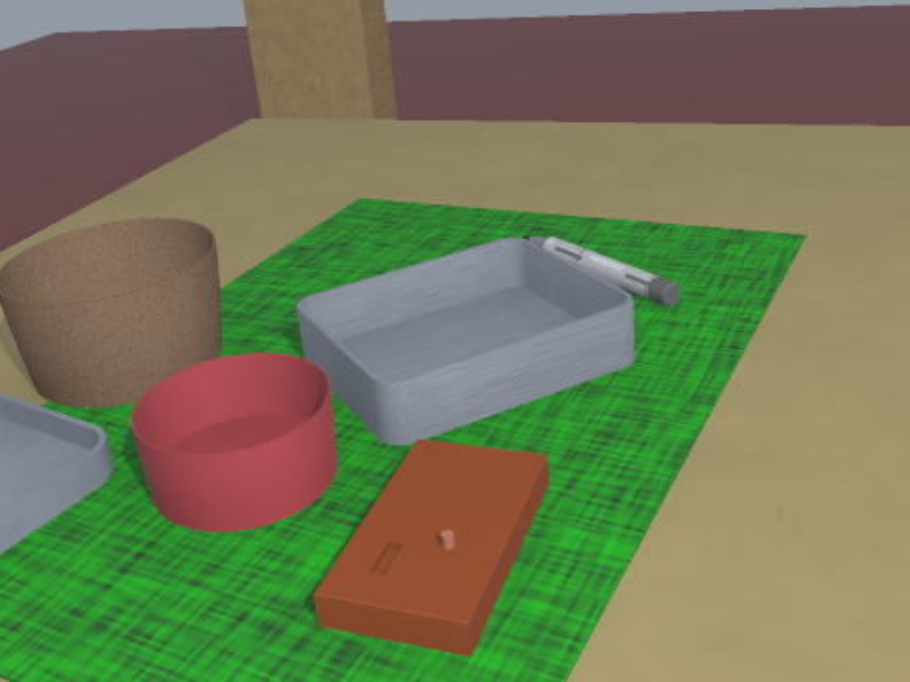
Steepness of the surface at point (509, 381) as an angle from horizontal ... 90 degrees
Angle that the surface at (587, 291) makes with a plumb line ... 0 degrees
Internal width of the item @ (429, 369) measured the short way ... 0.129 m
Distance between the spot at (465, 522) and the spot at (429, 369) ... 0.108 m
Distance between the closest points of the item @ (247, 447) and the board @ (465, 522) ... 0.038 m
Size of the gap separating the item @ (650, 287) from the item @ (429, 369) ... 0.040 m
